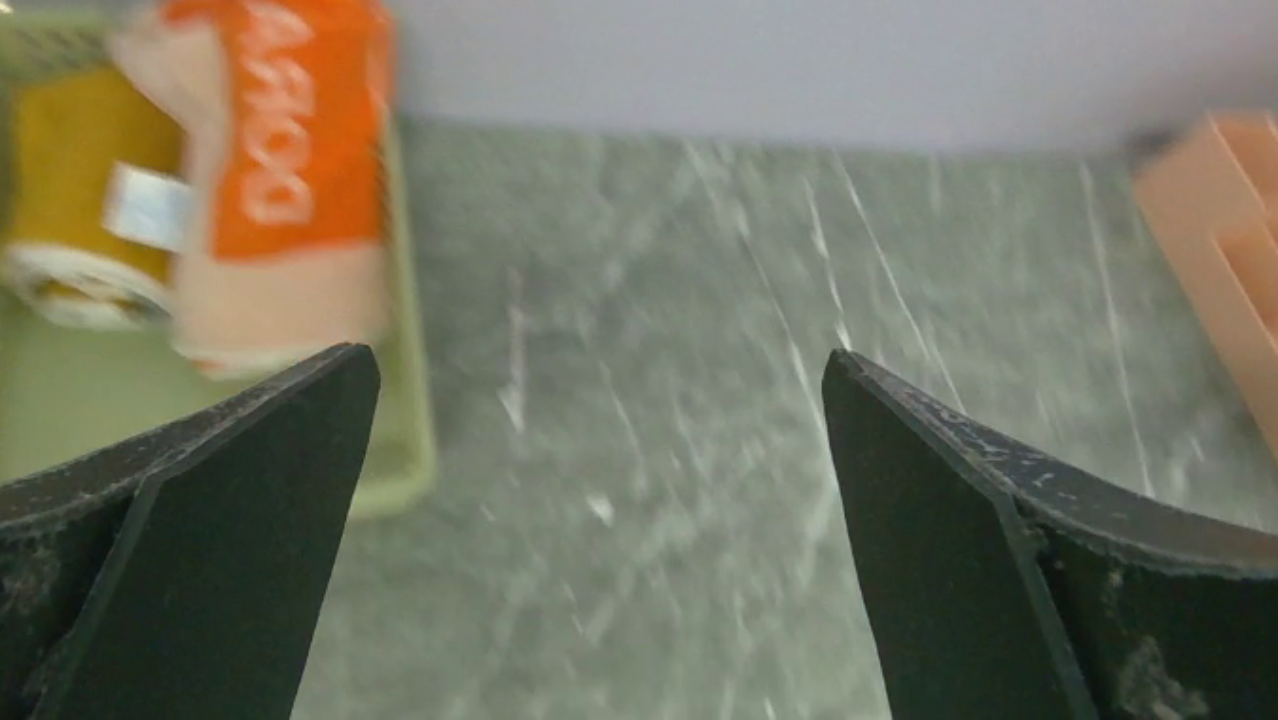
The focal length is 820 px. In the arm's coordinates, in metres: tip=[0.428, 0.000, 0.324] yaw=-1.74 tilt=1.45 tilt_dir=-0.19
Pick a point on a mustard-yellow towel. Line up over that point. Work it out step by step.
Mustard-yellow towel: pixel (86, 190)
Where the gripper would land: (486, 632)
Error right in the image ≈ -0.223 m
Error up in the image ≈ 0.181 m
Image right, in the arm's axes = (cos(yaw), sin(yaw)) = (cos(-1.74), sin(-1.74)) = (-0.168, -0.986)
Image up, in the arm's axes = (-sin(yaw), cos(yaw)) = (0.986, -0.168)
Move = error right * image right + error up * image up = -0.223 * (-0.168, -0.986) + 0.181 * (0.986, -0.168) = (0.216, 0.189) m
New position = tip + move = (0.428, 0.000) + (0.216, 0.189) = (0.644, 0.189) m
Length of the move = sqrt(0.216^2 + 0.189^2) = 0.287 m
Lined up before moving (within 0.02 m)? 0.287 >= 0.02, so no
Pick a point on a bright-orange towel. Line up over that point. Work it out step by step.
Bright-orange towel: pixel (292, 173)
Where the gripper would land: (486, 632)
Error right in the image ≈ -0.119 m
Error up in the image ≈ 0.182 m
Image right, in the arm's axes = (cos(yaw), sin(yaw)) = (cos(-1.74), sin(-1.74)) = (-0.168, -0.986)
Image up, in the arm's axes = (-sin(yaw), cos(yaw)) = (0.986, -0.168)
Move = error right * image right + error up * image up = -0.119 * (-0.168, -0.986) + 0.182 * (0.986, -0.168) = (0.199, 0.087) m
New position = tip + move = (0.428, 0.000) + (0.199, 0.087) = (0.627, 0.087) m
Length of the move = sqrt(0.199^2 + 0.087^2) = 0.217 m
Lined up before moving (within 0.02 m)? 0.217 >= 0.02, so no
